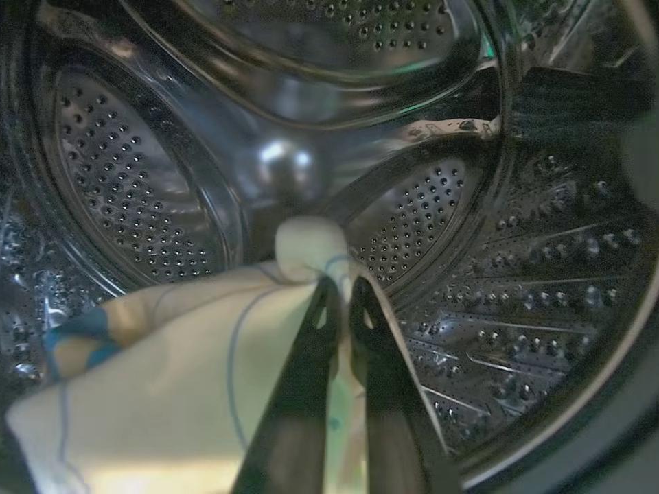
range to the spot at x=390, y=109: 0.311 m.
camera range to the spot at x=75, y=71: 0.278 m.
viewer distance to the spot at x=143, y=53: 0.275 m.
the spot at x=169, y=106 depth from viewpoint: 0.302 m.
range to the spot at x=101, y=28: 0.259 m.
